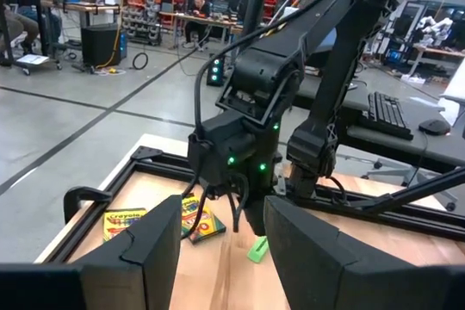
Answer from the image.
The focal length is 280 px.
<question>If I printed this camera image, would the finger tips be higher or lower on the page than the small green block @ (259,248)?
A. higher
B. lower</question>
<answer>A. higher</answer>
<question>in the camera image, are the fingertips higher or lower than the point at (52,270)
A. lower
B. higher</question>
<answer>B. higher</answer>
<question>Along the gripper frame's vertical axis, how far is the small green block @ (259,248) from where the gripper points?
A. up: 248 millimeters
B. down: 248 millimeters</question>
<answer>B. down: 248 millimeters</answer>
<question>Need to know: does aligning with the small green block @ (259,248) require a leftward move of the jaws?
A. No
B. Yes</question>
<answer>A. No</answer>
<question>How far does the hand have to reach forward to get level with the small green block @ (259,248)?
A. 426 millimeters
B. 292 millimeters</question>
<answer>B. 292 millimeters</answer>
